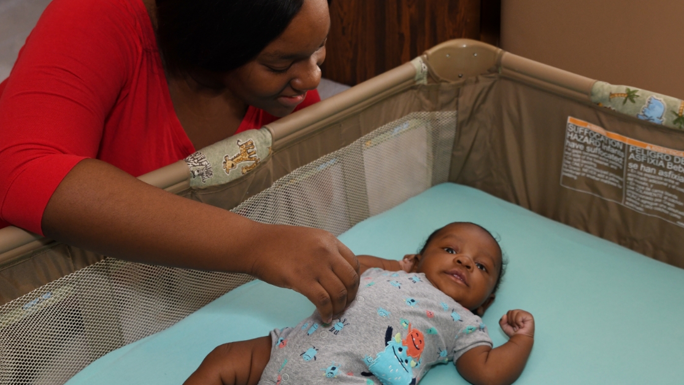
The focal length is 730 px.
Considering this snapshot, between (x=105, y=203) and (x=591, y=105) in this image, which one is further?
(x=591, y=105)

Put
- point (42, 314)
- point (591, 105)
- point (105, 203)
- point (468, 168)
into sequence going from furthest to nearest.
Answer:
1. point (468, 168)
2. point (591, 105)
3. point (42, 314)
4. point (105, 203)

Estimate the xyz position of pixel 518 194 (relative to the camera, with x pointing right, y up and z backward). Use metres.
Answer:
(0.39, 0.00, -1.61)

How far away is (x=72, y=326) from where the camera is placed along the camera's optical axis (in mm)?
1090

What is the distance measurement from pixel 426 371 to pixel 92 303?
526mm

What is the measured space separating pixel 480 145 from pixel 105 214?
98 centimetres

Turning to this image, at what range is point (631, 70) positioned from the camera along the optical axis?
157 cm

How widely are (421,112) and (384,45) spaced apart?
1.34 ft

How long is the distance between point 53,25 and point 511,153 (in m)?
0.97

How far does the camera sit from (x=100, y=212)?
0.87 meters

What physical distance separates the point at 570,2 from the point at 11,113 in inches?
46.8

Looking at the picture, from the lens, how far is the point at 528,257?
4.70 ft

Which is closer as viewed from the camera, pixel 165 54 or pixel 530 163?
pixel 165 54

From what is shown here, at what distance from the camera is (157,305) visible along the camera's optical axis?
1205 millimetres

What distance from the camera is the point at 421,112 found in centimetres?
158

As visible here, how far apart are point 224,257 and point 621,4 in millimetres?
1085

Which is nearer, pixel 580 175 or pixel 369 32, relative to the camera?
pixel 580 175

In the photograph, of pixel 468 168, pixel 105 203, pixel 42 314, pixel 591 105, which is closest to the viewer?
pixel 105 203

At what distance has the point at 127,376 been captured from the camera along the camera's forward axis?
1.13 metres

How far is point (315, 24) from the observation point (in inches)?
40.0

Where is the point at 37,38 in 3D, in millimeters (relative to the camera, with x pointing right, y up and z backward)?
(-408, 205, -987)

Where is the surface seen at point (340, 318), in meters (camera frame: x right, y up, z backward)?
(0.00, -0.19, -1.08)

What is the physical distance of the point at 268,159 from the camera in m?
1.26
